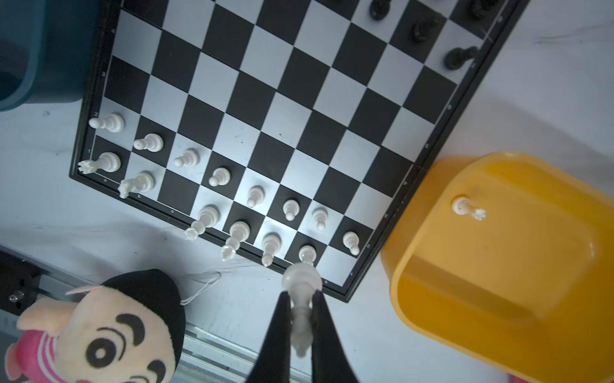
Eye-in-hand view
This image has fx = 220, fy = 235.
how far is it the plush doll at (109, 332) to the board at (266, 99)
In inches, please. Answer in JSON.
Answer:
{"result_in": 9.2}
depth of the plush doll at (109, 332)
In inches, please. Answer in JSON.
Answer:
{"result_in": 7.3}
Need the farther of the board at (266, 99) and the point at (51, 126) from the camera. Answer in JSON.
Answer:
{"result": "point at (51, 126)"}
